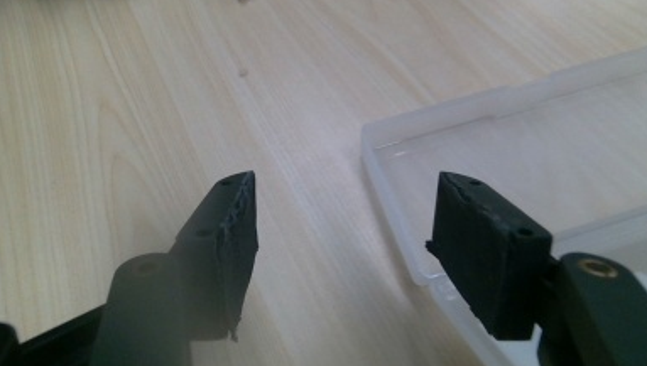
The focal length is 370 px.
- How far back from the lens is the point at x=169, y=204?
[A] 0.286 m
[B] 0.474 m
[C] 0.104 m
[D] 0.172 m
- [D] 0.172 m
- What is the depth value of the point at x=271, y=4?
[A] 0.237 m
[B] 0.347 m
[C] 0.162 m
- [A] 0.237 m
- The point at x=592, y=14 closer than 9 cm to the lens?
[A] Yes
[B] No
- [B] No
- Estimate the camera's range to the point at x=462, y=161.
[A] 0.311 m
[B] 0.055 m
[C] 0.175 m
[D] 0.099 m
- [C] 0.175 m
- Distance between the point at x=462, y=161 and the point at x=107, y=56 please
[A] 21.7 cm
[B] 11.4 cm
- [A] 21.7 cm
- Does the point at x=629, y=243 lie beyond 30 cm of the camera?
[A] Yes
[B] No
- [B] No
